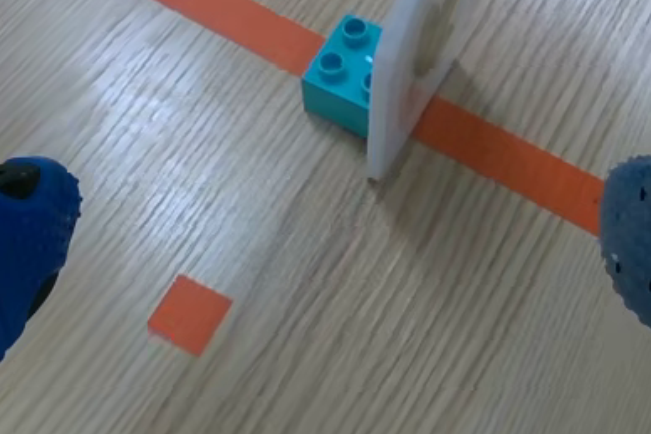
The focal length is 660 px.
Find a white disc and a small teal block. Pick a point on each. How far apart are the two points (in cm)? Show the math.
White disc: at (418, 49), depth: about 18.1 cm
Small teal block: at (336, 82), depth: about 21.3 cm
Difference in the image plane: about 2.1 cm
Depth difference = 21.3 - 18.1 = 3.2 cm
Straight-line distance = sqrt(difference in the image plane^2 + depth difference^2) = sqrt(2.1^2 + 3.2^2) = 3.8 cm
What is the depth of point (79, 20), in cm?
25.1
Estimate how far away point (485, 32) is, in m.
0.24
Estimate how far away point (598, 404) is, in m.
0.19
